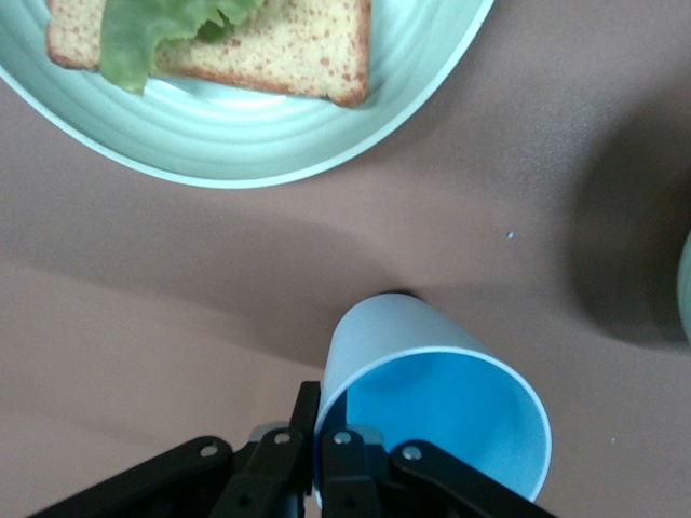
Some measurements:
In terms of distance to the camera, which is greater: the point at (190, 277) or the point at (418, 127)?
point at (190, 277)
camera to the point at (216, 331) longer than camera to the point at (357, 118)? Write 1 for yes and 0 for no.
1
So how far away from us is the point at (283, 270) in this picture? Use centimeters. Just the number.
19.9
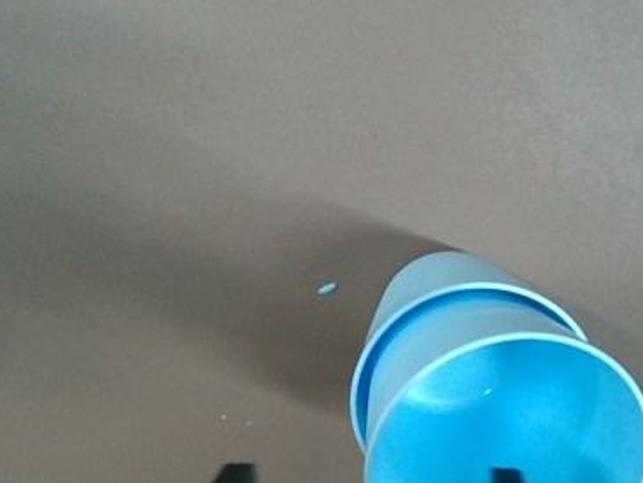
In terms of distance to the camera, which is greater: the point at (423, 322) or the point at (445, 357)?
point at (423, 322)
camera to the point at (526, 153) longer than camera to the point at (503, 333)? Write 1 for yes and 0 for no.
1
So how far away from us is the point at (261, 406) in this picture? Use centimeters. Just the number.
29.2
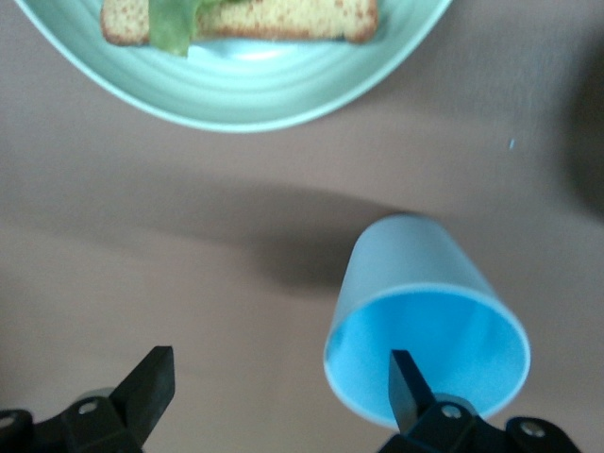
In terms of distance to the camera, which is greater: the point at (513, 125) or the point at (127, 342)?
point at (127, 342)
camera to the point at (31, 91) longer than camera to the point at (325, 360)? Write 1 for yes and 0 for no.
1
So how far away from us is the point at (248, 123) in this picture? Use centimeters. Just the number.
16.1
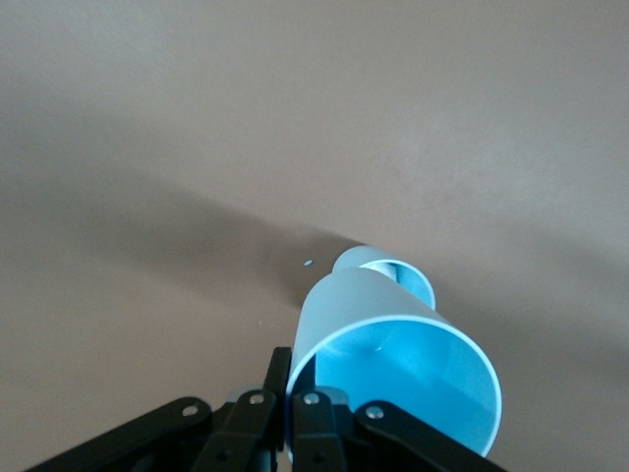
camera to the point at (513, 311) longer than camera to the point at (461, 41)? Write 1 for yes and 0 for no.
1
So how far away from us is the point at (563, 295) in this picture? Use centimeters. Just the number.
37.3
